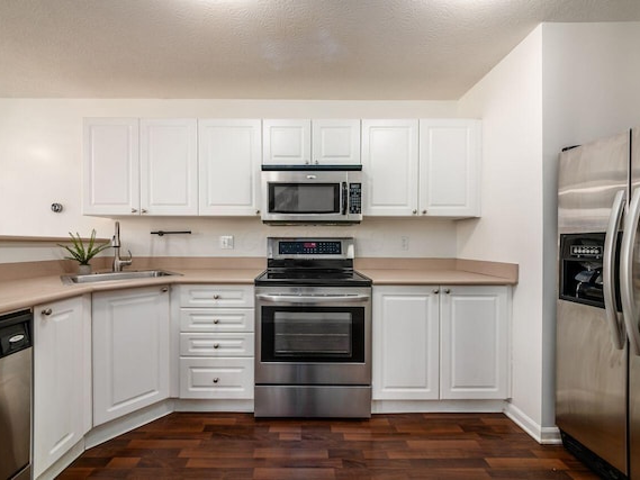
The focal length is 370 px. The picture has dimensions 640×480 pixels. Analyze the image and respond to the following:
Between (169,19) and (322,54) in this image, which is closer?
(169,19)

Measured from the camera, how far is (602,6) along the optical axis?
1952 mm

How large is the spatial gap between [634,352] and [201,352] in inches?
88.3

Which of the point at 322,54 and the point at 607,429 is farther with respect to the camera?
the point at 322,54

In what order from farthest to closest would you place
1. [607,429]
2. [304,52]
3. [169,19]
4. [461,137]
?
[461,137] > [304,52] > [169,19] > [607,429]

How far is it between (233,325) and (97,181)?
1.52 metres

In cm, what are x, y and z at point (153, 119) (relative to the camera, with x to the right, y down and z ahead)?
(-126, -91, 275)

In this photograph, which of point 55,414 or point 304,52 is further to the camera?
point 304,52

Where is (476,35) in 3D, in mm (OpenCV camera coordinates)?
(918, -1204, 2194)

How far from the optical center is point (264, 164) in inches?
109

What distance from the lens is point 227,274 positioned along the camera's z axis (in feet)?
8.75

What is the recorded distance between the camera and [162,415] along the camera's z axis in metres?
2.37

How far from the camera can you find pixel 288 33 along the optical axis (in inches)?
84.9

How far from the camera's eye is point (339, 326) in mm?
2382

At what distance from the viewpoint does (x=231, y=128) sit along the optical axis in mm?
2776

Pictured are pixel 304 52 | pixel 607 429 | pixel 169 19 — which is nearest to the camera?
pixel 607 429

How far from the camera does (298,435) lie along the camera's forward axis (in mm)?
2146

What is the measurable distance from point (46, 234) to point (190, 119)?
1.64 m

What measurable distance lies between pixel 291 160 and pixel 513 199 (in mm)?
1544

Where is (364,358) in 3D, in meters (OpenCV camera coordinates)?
(0.29, 0.76, 2.37)

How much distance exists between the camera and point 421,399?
243 centimetres

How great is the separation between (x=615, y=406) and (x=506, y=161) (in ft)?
4.90

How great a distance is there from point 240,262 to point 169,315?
0.86 m
